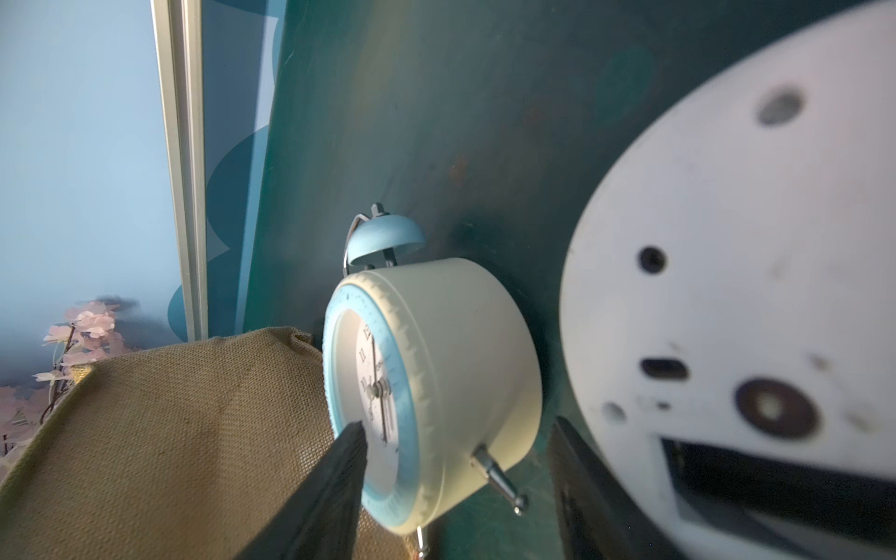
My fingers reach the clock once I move 0.3 centimetres to the left, 1.9 centimetres up and 0.5 centimetres forward.
